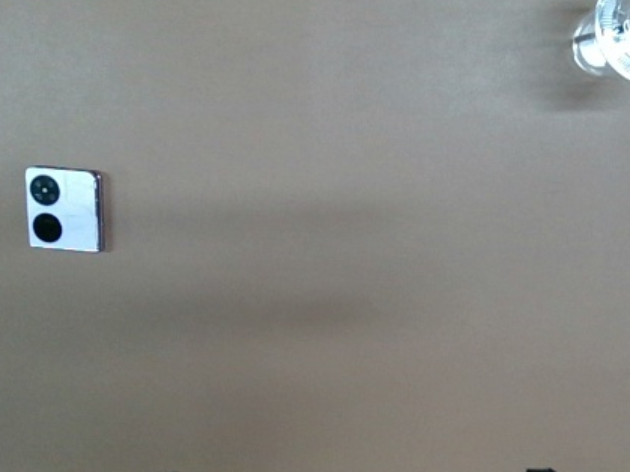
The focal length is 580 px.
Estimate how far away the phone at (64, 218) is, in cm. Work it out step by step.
Real size ~ 8.4 cm
Endpoints: (64, 169), (64, 248)
Size in the image = 248 - 169 = 79 px
Depth = focal length * real size / size in the image = 580 * 8.4 / 79 = 61.7 cm
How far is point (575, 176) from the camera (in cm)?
58.9
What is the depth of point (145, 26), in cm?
57.2
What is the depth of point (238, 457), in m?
0.681
